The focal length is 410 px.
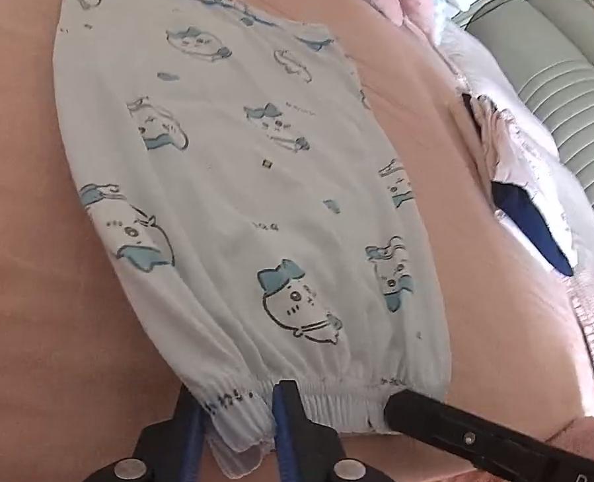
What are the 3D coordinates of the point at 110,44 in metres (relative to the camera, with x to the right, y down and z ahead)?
(-0.099, -0.114, 0.193)

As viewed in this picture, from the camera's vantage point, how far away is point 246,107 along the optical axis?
23.0 centimetres

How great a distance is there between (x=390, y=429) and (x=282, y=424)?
0.273 feet

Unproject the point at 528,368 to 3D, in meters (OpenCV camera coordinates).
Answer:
(0.231, 0.115, 0.341)

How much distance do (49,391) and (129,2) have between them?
252 mm

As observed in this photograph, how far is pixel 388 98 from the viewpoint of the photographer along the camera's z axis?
0.433 m

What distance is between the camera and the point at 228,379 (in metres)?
0.119

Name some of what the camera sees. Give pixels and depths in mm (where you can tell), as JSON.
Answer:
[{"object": "stretchy waistband", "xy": [309, 401]}, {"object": "little pants", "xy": [236, 203], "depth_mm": 176}]

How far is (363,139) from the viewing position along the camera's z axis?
28.6cm

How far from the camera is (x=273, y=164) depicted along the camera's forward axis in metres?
0.211

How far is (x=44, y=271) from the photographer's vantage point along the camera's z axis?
11.9 centimetres

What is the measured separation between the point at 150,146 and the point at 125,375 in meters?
0.097

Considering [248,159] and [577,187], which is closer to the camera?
[248,159]

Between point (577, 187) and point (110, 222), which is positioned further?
point (577, 187)

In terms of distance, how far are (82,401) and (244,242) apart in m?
0.085

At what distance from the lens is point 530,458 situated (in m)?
0.111

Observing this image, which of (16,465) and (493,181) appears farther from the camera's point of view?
(493,181)

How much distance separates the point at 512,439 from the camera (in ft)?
0.402
